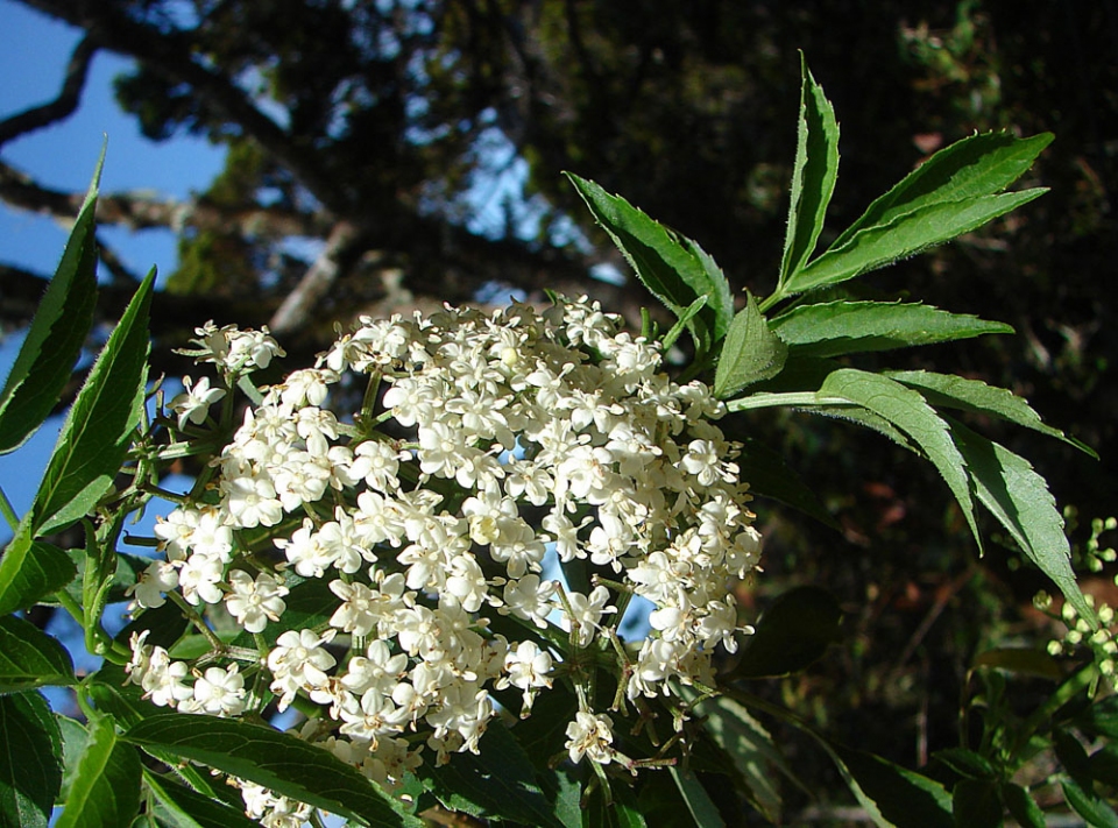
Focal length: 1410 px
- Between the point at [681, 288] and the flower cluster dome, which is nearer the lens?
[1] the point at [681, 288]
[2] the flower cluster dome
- 2
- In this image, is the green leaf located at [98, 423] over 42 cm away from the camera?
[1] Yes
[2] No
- 2
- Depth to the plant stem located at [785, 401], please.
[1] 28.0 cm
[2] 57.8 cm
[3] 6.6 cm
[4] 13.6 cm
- 1
